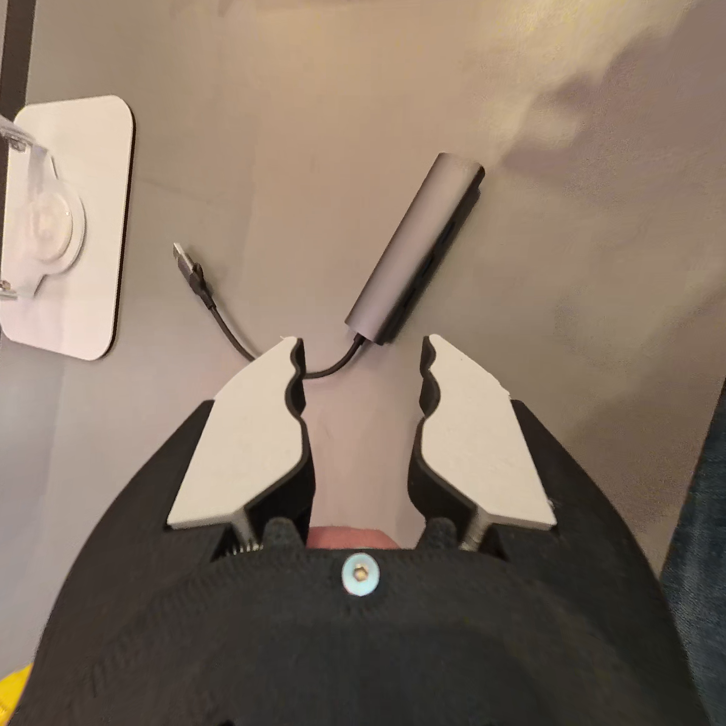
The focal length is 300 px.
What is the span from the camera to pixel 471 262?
17.7 cm

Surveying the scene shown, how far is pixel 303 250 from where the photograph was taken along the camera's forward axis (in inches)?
8.28

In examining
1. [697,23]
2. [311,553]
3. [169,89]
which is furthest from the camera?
[169,89]

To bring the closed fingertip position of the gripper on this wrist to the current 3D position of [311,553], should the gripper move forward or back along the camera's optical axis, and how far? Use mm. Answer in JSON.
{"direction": "back", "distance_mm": 91}

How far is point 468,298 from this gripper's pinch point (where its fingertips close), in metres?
0.08

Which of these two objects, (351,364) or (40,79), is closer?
(351,364)

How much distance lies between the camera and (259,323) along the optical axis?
0.22 m

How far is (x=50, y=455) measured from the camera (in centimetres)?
30.2

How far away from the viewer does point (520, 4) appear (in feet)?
0.54

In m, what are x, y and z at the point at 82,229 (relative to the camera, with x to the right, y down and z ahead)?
(-0.246, -0.117, 0.268)

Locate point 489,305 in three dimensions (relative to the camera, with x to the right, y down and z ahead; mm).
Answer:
(73, -33, 175)

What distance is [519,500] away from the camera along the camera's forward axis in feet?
0.21

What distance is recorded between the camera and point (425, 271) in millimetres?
175

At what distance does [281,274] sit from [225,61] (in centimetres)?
16.7

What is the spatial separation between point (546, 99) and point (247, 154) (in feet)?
0.63

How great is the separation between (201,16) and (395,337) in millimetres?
289

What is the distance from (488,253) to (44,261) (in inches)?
15.03

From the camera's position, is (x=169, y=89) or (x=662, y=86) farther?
(x=169, y=89)

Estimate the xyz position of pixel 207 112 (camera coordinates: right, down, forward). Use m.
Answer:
(-0.119, -0.191, 0.232)

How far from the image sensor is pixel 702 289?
14.5 cm

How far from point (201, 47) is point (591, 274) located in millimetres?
319

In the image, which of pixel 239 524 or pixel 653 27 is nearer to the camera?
pixel 239 524

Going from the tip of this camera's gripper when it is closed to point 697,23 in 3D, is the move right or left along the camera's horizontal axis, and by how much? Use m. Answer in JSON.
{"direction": "right", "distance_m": 0.156}

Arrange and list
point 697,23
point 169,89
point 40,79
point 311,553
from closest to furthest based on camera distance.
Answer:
point 311,553 < point 697,23 < point 169,89 < point 40,79

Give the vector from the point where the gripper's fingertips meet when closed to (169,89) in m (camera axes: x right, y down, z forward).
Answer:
(-0.154, -0.208, 0.100)

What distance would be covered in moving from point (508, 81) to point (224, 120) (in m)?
0.20

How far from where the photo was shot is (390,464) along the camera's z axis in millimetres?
195
